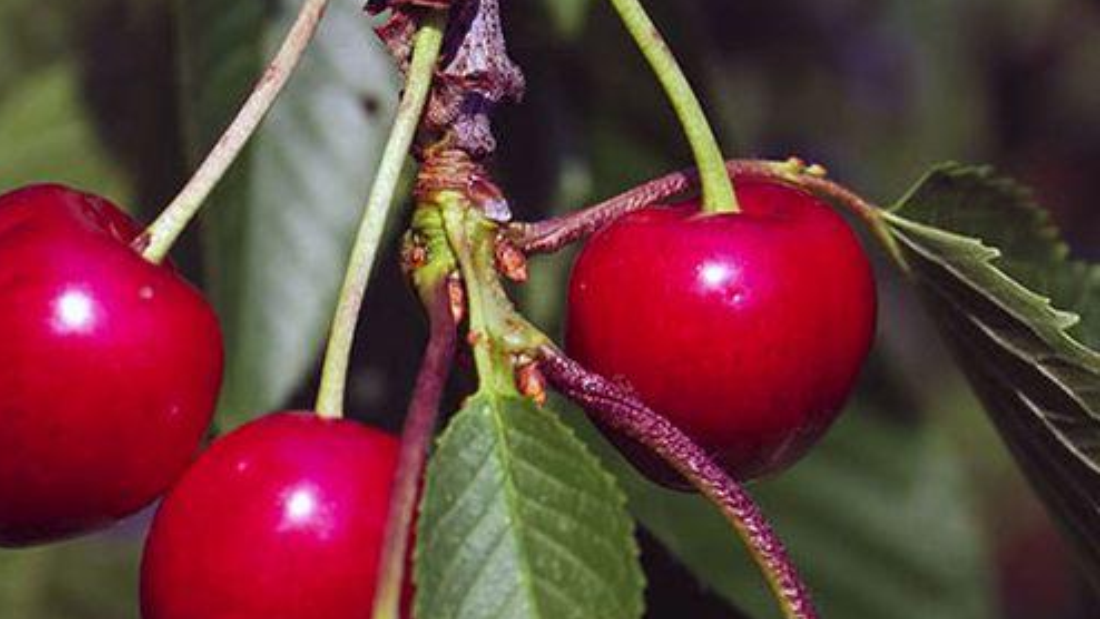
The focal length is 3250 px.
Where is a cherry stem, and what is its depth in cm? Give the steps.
Pixel: (375, 219)
Edge pixels: (321, 415), (437, 14)
Size in pixels = √((437 - 321)² + (415 - 14)²) = 417 px
Physical size ≈ 2.7 cm
Depth = focal length · physical size / size in pixels = 3250 · 2.7 / 417 = 21.0 cm
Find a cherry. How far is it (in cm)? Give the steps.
Pixel: (47, 368)
Edge pixels: (12, 542), (87, 194)
Size in pixels = √((87 - 12)² + (542 - 194)²) = 356 px
Physical size ≈ 2.3 cm
Depth = focal length · physical size / size in pixels = 3250 · 2.3 / 356 = 21.0 cm
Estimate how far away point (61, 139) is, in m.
0.33
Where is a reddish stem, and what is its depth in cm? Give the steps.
Pixel: (678, 188)
Edge pixels: (504, 232), (873, 205)
Size in pixels = √((873 - 504)² + (232 - 205)²) = 370 px
Physical size ≈ 2.6 cm
Depth = focal length · physical size / size in pixels = 3250 · 2.6 / 370 = 22.8 cm
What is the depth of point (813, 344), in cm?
21.7
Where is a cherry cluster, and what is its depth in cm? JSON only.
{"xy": [299, 490], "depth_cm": 19.9}
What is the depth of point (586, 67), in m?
0.31
